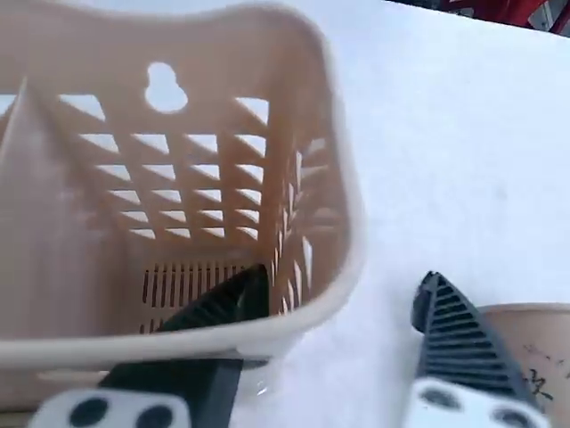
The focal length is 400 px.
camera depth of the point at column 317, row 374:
21.4 centimeters
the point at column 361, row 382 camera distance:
21.4 centimeters
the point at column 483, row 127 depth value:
30.1 centimeters
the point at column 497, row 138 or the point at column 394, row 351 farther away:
The point at column 497, row 138
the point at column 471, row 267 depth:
25.3 centimeters
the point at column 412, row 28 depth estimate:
34.1 centimeters
